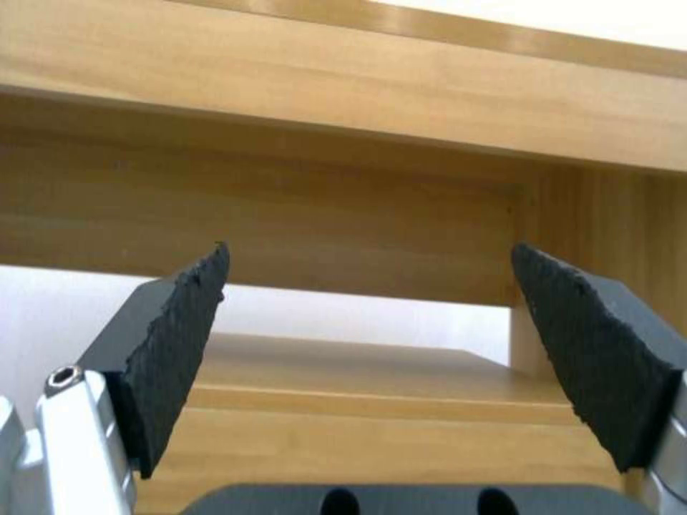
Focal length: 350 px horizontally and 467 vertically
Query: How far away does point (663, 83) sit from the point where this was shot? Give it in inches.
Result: 13.4 inches
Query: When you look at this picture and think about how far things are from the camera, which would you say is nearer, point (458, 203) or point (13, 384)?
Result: Point (458, 203)
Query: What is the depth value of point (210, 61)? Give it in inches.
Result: 12.1 inches
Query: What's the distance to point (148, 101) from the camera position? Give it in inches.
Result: 12.0 inches
